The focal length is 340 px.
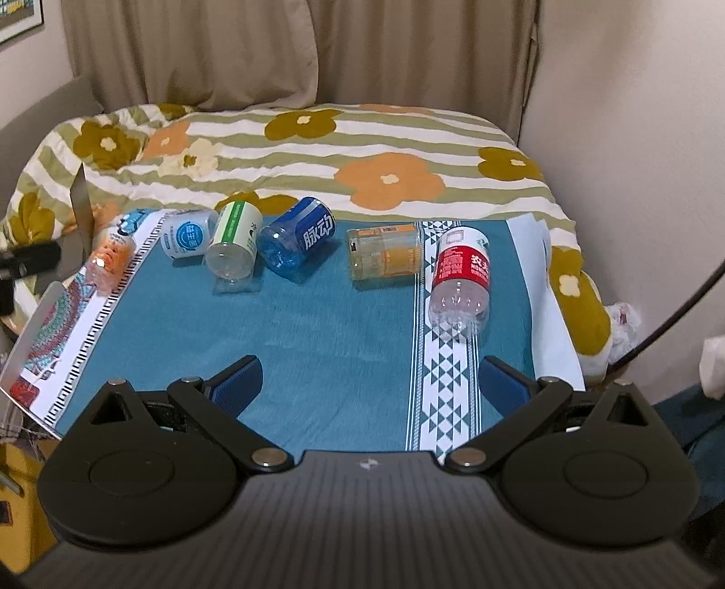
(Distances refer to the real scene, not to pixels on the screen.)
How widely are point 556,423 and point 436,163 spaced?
93.8 cm

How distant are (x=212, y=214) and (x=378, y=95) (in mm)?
1168

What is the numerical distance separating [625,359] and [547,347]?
0.381 metres

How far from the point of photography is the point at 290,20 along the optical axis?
937 millimetres

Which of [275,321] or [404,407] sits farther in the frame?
[275,321]

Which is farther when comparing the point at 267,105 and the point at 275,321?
the point at 267,105

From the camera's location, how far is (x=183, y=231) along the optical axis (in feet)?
1.241

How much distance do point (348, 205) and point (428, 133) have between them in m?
0.469

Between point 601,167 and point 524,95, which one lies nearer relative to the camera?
point 601,167

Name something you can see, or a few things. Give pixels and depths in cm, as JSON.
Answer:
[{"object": "flowered bedspread", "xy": [363, 141], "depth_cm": 98.2}, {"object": "red-labelled cup", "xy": [462, 272], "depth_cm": 32.9}, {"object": "teal mat", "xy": [317, 345], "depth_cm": 34.1}]

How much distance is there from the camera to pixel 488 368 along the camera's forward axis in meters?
0.127

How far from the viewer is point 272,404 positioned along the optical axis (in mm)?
295

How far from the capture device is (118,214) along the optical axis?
0.804 m

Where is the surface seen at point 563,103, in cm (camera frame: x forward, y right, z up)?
(88.2, 66.1, 60.3)

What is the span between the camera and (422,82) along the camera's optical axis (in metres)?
1.239

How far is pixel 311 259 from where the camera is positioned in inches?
16.47

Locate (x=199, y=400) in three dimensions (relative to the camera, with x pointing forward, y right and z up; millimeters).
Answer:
(76, -43, -31)

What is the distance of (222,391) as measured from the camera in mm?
96
